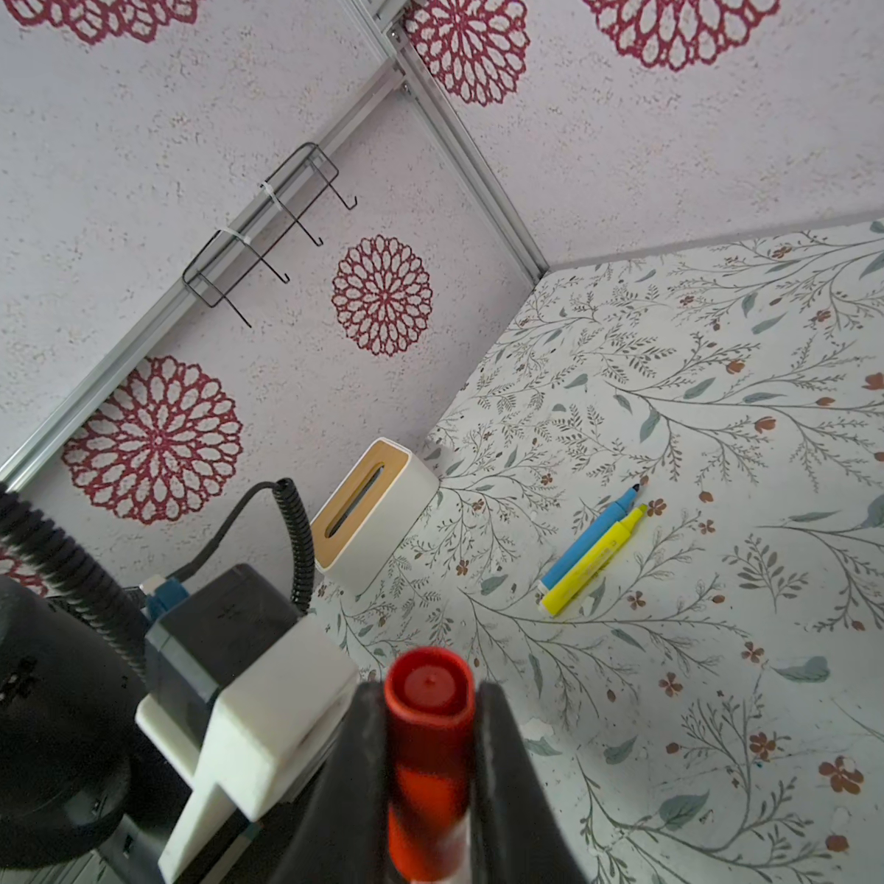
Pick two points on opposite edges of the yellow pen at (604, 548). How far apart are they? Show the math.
Physical size ≈ 11.7 cm
Edge pixels: (546, 610), (644, 507)
Size in the image = √((644 − 546)² + (610 − 507)²) = 142 px
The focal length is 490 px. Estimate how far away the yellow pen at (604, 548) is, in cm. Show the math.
Depth = focal length × physical size ÷ size in the image = 490 × 11.7 ÷ 142 = 40.4 cm
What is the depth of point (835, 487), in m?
0.34
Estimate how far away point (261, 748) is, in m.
0.11
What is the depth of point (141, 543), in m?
0.65
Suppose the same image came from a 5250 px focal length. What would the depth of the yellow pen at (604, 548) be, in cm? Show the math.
Depth = focal length × physical size ÷ size in the image = 5250 × 11.7 ÷ 142 = 432.6 cm
